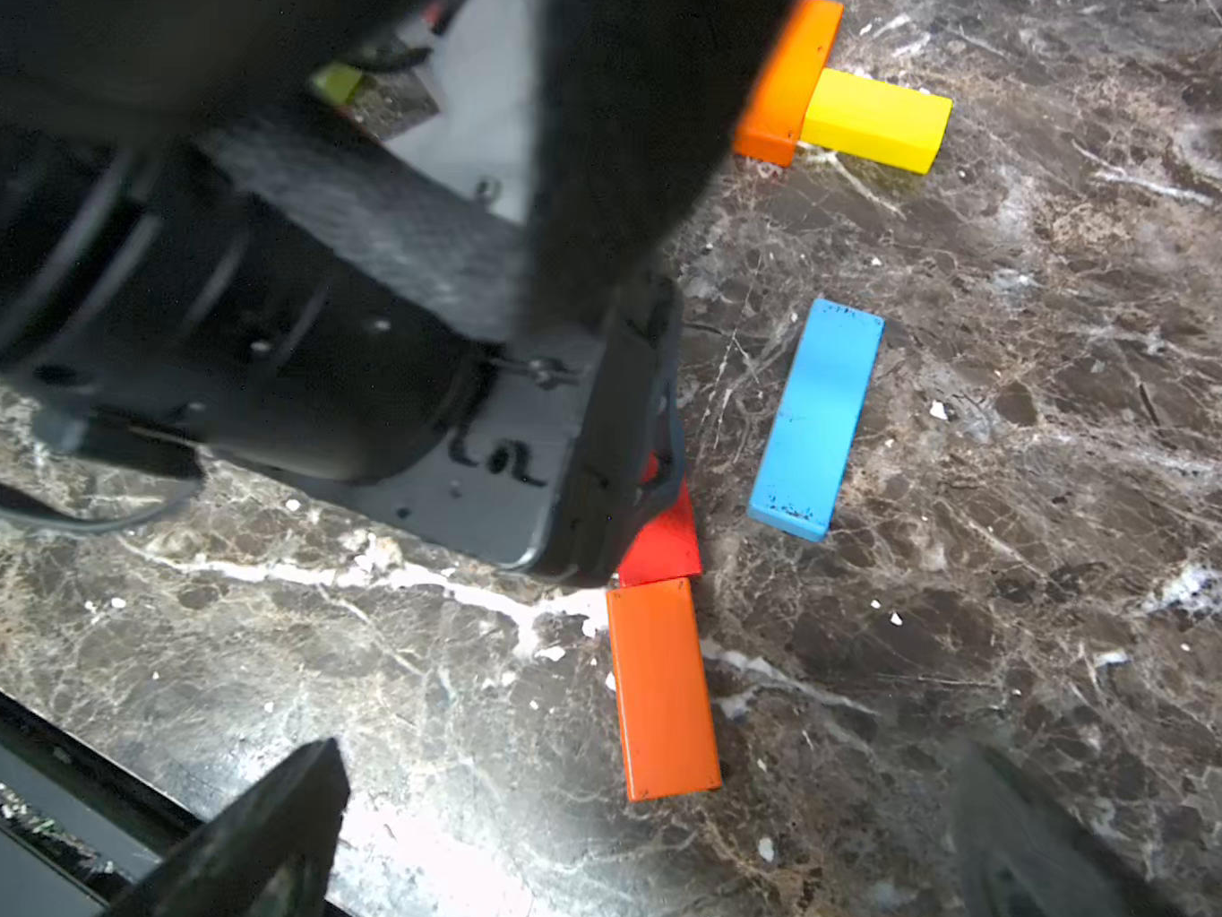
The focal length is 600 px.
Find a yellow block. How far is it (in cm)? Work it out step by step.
Position in the image: (873, 119)
Edges: (811, 101), (943, 138)
Size in the image = √((943 - 811)² + (138 - 101)²) = 137 px
Actual size ≈ 6.0 cm
Distance from the camera = focal length · actual size / size in the image = 600 · 6.0 / 137 = 26.3 cm
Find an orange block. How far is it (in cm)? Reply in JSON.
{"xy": [770, 124], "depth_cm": 27.6}
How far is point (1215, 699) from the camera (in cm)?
19.8
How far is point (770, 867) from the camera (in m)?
0.190
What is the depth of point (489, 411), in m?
0.112
